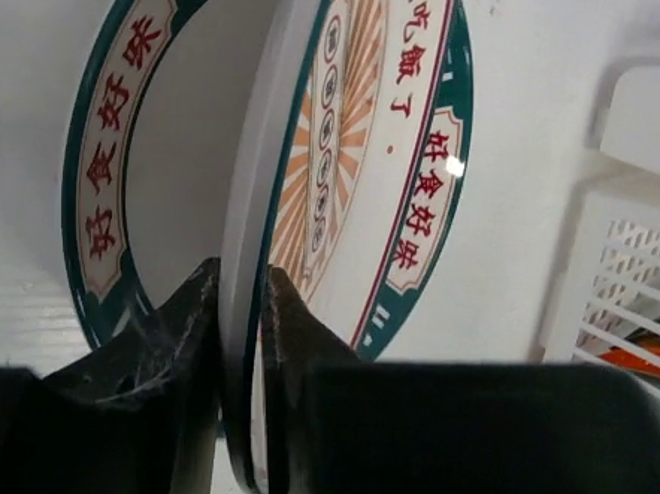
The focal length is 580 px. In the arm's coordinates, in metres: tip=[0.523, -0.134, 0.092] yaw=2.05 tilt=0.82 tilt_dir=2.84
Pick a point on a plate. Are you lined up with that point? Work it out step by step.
Plate: at (154, 126)
Going straight down, the gripper lands at: (138, 202)
Offset right in the picture ≈ 0.008 m
Offset up in the picture ≈ 0.025 m
Picture right, in the arm's axes = (cos(yaw), sin(yaw)) = (cos(2.05), sin(2.05)) = (-0.461, 0.887)
Picture up, in the arm's axes = (-sin(yaw), cos(yaw)) = (-0.887, -0.461)
Move = offset right · picture right + offset up · picture up = 0.008 · (-0.461, 0.887) + 0.025 · (-0.887, -0.461) = (-0.026, -0.004) m
Goal = tip + move = (0.523, -0.134) + (-0.026, -0.004) = (0.497, -0.138) m
Length of the move = √((-0.026)² + (-0.004)²) = 0.026 m
Lined up (within 0.02 m)? 0.026 ≥ 0.02, so no
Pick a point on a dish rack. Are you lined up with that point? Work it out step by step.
Dish rack: at (615, 312)
Going straight down, the gripper lands at: (138, 202)
Offset right in the picture ≈ 0.323 m
Offset up in the picture ≈ -0.135 m
Picture right, in the arm's axes = (cos(yaw), sin(yaw)) = (cos(2.05), sin(2.05)) = (-0.461, 0.887)
Picture up, in the arm's axes = (-sin(yaw), cos(yaw)) = (-0.887, -0.461)
Move = offset right · picture right + offset up · picture up = 0.323 · (-0.461, 0.887) + (-0.135) · (-0.887, -0.461) = (-0.029, 0.349) m
Goal = tip + move = (0.523, -0.134) + (-0.029, 0.349) = (0.494, 0.215) m
Length of the move = √((-0.029)² + 0.349²) = 0.350 m
Lined up (within 0.02 m)? 0.350 ≥ 0.02, so no
